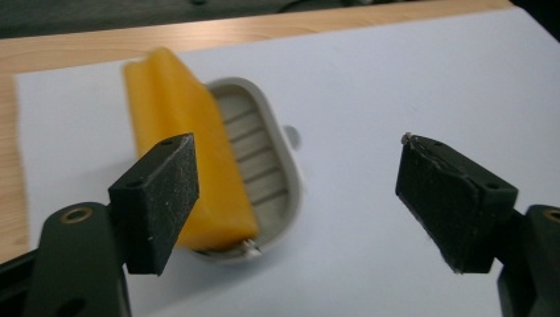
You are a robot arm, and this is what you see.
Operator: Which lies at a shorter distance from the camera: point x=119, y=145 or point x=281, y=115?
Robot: point x=119, y=145
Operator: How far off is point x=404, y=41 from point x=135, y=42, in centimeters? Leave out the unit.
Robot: 32.1
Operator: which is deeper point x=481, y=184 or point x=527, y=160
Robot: point x=527, y=160
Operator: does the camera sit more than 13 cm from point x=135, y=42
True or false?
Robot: true
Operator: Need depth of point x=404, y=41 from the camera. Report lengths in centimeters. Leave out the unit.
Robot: 36.8
